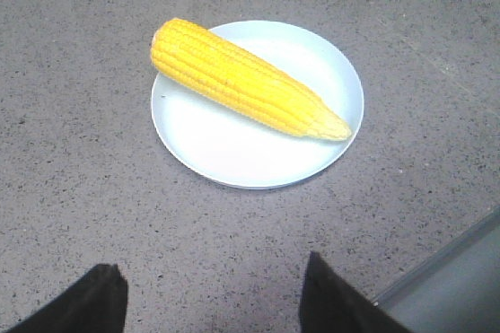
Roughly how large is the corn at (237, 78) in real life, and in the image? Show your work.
Real span ≈ 17.9 cm
Endpoints: (154, 35), (347, 137)
Span in pixels = √((347 - 154)² + (137 - 35)²) = 218 px
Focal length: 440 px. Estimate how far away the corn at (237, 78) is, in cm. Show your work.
Depth = focal length × real span / span in pixels = 440 × 17.9 / 218 = 36.1 cm
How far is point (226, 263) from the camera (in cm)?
33.2
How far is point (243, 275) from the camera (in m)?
0.33
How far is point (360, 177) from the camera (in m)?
0.36
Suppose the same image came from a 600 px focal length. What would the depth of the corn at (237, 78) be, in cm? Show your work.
Depth = focal length × real span / span in pixels = 600 × 17.9 / 218 = 49.3 cm
